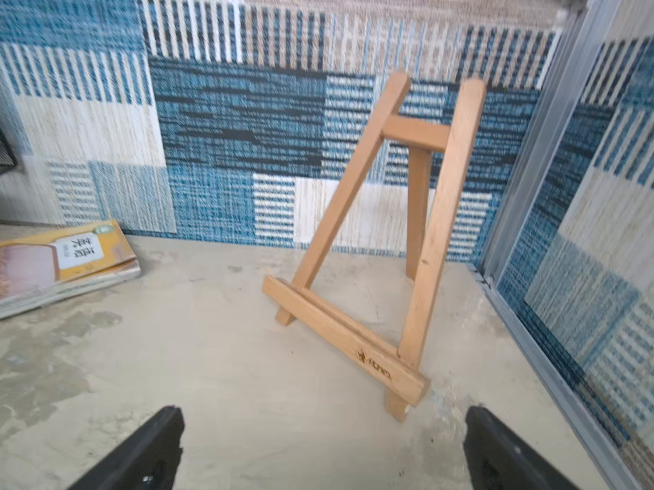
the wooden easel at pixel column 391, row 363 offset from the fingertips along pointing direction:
121 mm.
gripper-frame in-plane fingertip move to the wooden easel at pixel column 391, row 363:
54 mm right, then 94 mm down.
